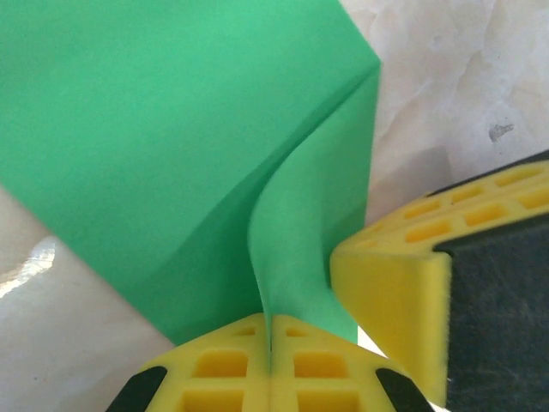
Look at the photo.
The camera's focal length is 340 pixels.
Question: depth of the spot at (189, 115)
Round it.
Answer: 8 cm

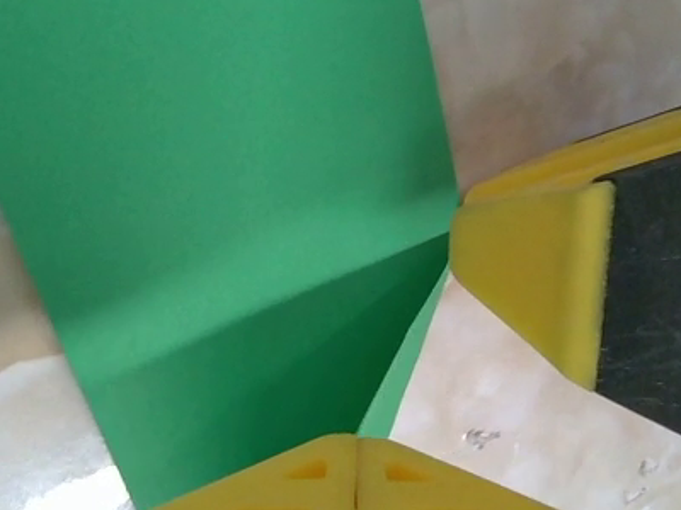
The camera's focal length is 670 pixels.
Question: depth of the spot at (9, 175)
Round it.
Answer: 11 cm

